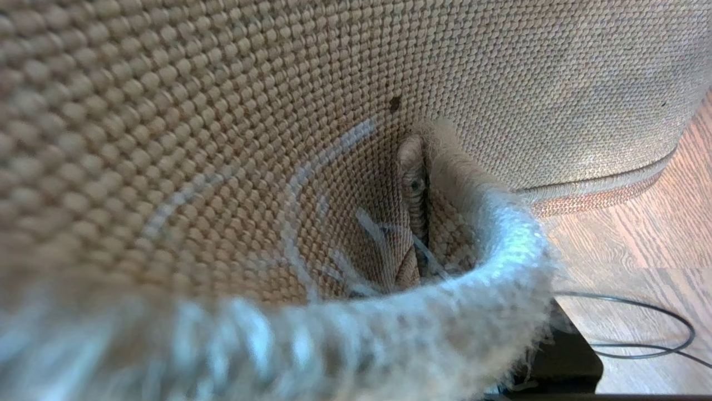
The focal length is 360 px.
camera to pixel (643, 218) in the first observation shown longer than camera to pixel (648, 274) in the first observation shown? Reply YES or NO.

NO

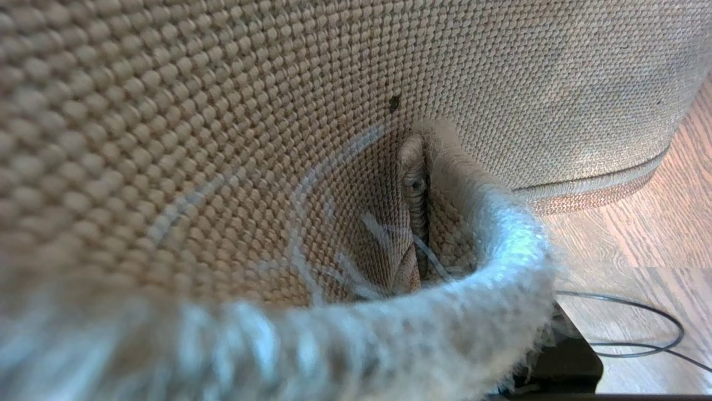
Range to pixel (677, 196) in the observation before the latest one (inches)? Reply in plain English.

The distance from the camera to pixel (677, 196) in the observation before the latest one is 15.8 inches.

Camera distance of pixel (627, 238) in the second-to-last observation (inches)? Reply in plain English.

The camera sees pixel (627, 238) in the second-to-last observation at a depth of 19.5 inches.

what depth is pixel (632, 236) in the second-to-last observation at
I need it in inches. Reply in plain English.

The estimated depth of pixel (632, 236) in the second-to-last observation from the camera is 19.2 inches.

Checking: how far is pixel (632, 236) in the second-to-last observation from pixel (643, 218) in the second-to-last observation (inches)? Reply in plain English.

The distance of pixel (632, 236) in the second-to-last observation from pixel (643, 218) in the second-to-last observation is about 1.7 inches.

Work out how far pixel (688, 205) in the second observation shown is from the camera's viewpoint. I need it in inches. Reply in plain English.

Measured from the camera, pixel (688, 205) in the second observation shown is 15.8 inches away.

